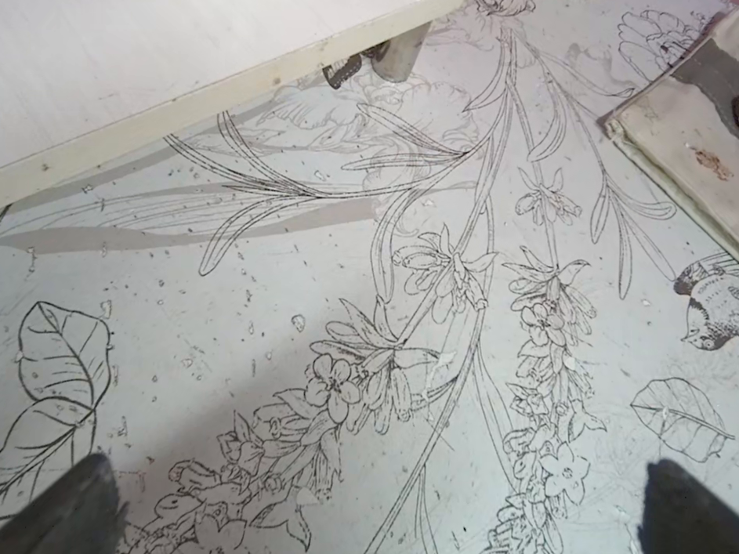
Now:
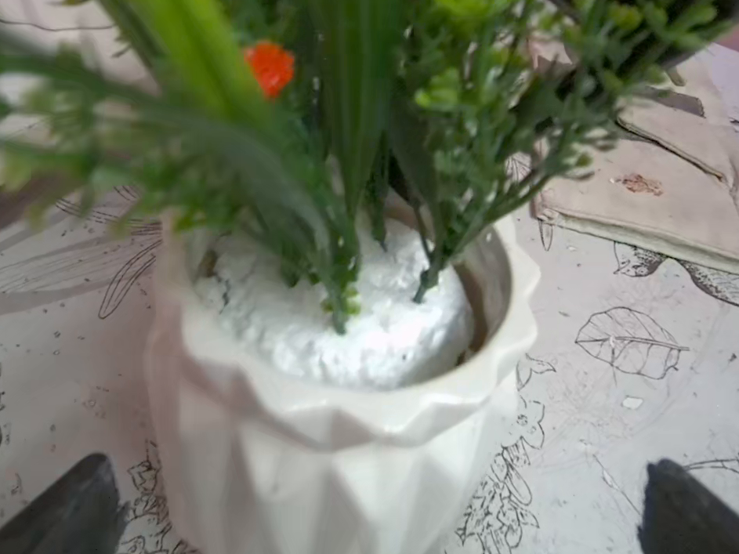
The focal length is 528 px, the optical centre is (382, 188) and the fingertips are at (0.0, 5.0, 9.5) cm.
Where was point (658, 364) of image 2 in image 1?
[703, 447]
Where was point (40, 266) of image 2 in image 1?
[148, 205]
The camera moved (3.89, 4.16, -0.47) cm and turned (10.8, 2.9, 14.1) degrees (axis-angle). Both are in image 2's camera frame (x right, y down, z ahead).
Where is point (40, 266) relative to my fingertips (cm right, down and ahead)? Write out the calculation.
Match in image 1: (148, 205)
Lens distortion: small
With the camera's turn undone = (148, 205) rotated by (-10.8, -2.9, -14.1) degrees = (131, 371)
Shift in y = 371 - 266 = 105 px
Pixels from centre = 371 - 188 = 183 px
Depth = (focal length * move down - pixels from centre * move ahead) / shift = (528 * 4.16 - 183 * (-0.47)) / 105 = (2196.48 - (-86.01)) / 105 = 2282.49 / 105 = 21.7 cm
Right of the camera = (x - centre x) * depth / focal length = (40 - 382) * 21.7 / 528 = -14.1 cm
Down from the camera = (y - centre y) * depth / focal length = (266 - 188) * 21.7 / 528 = 3.2 cm
From the fingertips = (right, down, depth) - fingertips = (-14.1, 3.2, 21.7) - (0.0, 5.0, 9.5) = (-14.1, -1.8, 12.2) cm
Would the fingertips close on that exact spot? no
